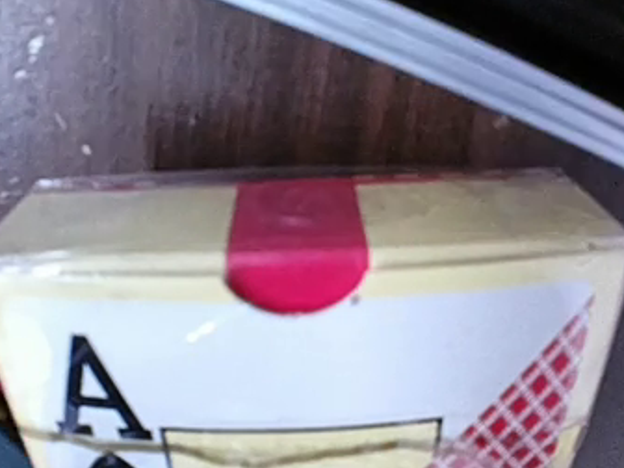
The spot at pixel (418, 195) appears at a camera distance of 0.065 metres.
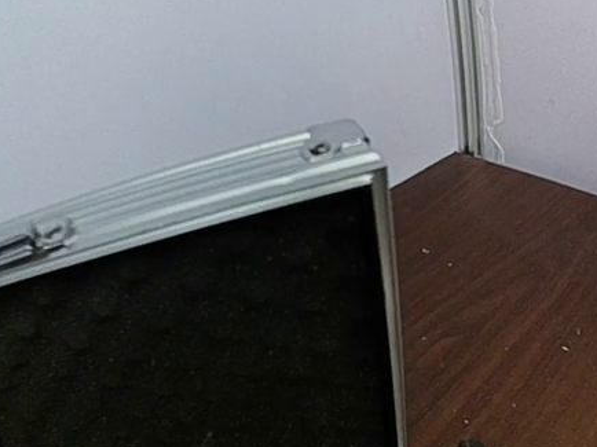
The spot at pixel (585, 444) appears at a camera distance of 0.244 metres.
